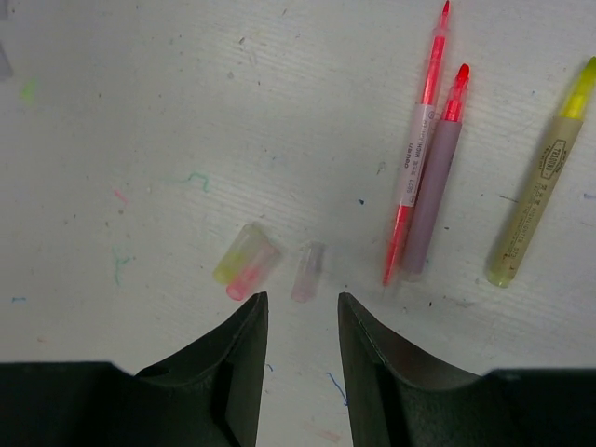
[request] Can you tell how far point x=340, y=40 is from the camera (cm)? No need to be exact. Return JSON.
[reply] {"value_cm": 18}
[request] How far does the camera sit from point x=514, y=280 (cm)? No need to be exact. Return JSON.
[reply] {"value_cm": 18}
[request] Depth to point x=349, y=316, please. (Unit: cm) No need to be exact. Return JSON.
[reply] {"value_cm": 11}
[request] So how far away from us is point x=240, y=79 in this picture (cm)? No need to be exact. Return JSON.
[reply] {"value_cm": 20}
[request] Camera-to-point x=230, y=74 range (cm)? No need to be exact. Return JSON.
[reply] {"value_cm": 20}
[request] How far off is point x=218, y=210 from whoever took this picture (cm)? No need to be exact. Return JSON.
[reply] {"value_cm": 22}
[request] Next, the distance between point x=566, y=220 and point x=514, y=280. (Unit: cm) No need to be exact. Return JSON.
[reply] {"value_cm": 4}
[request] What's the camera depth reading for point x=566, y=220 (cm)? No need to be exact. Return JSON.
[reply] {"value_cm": 17}
